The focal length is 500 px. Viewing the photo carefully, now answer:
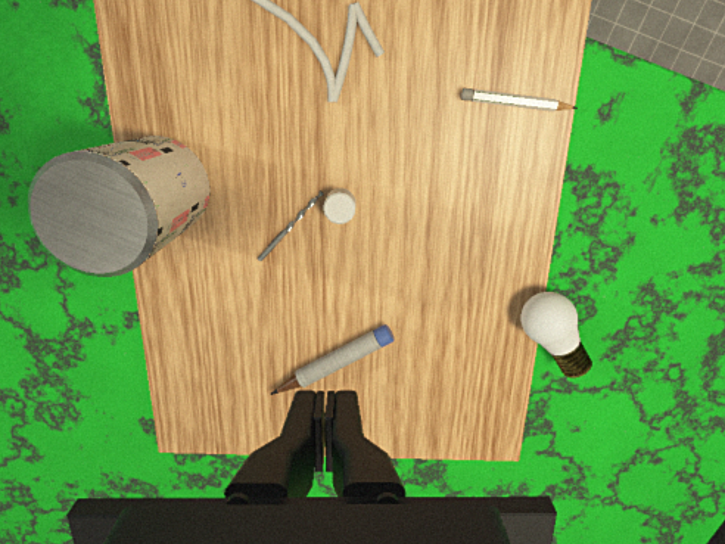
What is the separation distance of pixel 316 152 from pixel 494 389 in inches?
10.16

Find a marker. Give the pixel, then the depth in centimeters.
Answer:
(338, 358), 42.2 centimeters

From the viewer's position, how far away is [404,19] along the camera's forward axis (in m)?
0.348

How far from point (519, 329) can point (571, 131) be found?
0.539 ft

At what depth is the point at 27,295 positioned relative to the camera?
0.423 m

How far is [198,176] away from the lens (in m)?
0.363

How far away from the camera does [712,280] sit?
0.411 metres

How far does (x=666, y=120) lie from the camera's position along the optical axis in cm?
36.9

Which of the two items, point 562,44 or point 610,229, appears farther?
point 610,229

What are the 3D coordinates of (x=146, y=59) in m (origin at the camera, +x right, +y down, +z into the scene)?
(-0.154, -0.151, 0.359)

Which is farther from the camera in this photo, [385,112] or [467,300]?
[467,300]

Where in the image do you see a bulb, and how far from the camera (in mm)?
(556, 332), 381 mm

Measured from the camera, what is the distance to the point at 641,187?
1.267 feet

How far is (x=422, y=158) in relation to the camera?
0.380 meters

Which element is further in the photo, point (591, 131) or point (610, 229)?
point (610, 229)

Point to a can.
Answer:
(117, 202)

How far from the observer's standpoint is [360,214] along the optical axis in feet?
1.297

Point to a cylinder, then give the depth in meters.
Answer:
(339, 205), 0.371 meters

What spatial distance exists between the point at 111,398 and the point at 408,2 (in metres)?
0.413

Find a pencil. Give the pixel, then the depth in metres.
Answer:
(513, 100), 0.358 metres

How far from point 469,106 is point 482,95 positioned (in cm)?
1.4

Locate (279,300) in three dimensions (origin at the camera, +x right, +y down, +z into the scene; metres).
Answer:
(-0.070, 0.024, 0.421)
